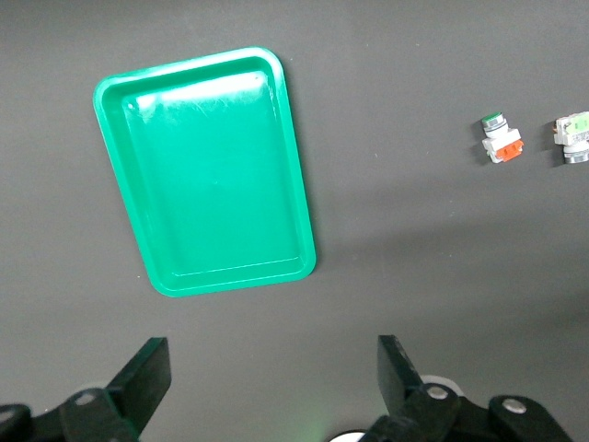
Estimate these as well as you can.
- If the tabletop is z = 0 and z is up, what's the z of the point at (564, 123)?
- Its height is 0.021 meters.
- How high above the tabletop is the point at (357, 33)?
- It's 0.000 meters up.
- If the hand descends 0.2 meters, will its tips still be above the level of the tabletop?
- Yes.
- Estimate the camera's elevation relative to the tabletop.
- The camera is at 0.525 meters.
